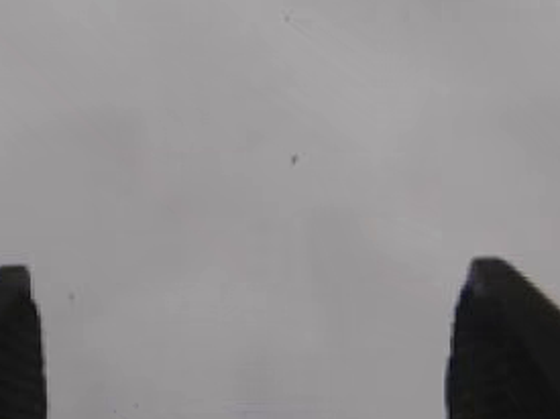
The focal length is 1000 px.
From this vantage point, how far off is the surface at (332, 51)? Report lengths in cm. The depth is 25.0 centimetres.
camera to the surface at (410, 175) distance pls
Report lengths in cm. It's roughly 26.2 centimetres from the lens.
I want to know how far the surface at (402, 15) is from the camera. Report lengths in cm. Depth: 24.7 centimetres.
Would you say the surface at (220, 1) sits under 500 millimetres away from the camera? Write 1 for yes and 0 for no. 1
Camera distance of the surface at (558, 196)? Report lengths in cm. I'd say 26.4 centimetres.
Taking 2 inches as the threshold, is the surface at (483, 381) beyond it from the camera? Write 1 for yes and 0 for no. 1
